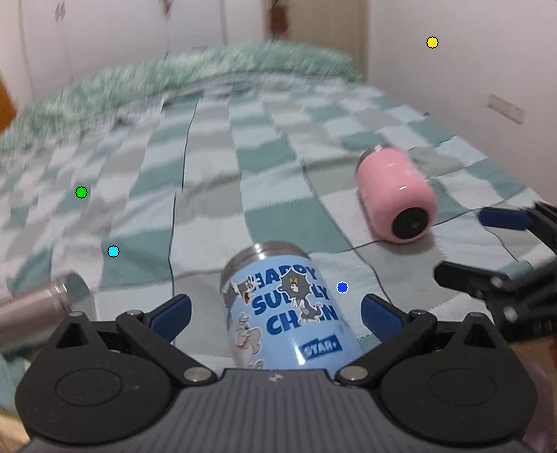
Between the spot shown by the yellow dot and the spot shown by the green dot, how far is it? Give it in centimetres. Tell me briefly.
approx 202.8 cm
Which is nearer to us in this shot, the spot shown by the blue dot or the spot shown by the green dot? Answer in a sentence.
That's the spot shown by the blue dot.
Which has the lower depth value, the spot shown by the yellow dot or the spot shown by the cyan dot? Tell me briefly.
Closer: the spot shown by the cyan dot
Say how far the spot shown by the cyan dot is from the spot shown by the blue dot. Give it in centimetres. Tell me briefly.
Straight line: 27.0 cm.
